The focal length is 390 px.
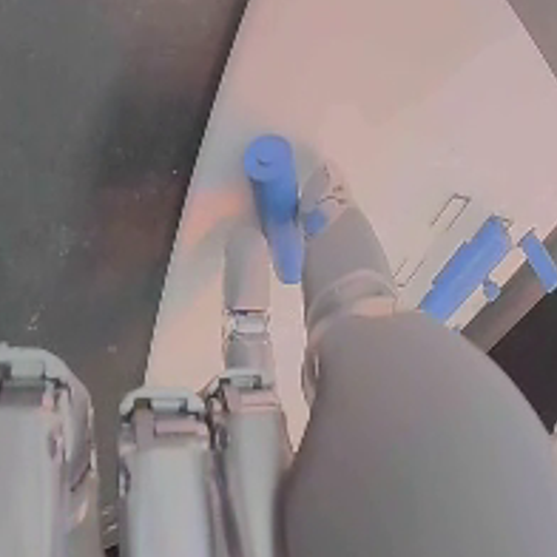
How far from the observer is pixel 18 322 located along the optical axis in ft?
0.371

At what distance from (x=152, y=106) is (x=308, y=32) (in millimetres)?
43

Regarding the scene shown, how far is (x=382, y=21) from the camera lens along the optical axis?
0.102 meters

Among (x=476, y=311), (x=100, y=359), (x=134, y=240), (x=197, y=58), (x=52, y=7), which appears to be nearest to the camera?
(x=52, y=7)

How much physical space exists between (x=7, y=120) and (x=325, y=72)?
3.26 inches

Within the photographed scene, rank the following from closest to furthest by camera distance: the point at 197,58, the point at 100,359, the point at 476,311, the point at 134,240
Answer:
the point at 197,58, the point at 134,240, the point at 100,359, the point at 476,311

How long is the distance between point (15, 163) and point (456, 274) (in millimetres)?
206

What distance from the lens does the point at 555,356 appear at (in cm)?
65.7

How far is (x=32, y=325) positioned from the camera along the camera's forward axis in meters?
0.118

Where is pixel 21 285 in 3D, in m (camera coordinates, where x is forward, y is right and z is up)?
(0.106, -0.080, 0.001)

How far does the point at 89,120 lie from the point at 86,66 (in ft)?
0.039

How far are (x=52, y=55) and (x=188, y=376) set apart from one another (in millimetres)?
140

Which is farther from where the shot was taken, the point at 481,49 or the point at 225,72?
the point at 481,49

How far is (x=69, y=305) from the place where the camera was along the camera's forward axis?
0.122m

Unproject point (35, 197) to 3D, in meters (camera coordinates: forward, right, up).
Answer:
(0.092, -0.064, 0.019)

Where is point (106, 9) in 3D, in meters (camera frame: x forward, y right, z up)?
(0.072, -0.037, 0.047)

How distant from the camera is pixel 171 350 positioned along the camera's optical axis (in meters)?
0.166

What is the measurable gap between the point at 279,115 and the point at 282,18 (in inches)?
0.98

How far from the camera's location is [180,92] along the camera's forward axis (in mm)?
96

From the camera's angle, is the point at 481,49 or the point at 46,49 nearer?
the point at 46,49

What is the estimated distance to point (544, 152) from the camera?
208 millimetres

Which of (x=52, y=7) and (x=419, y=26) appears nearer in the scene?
(x=52, y=7)

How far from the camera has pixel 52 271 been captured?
0.360 ft
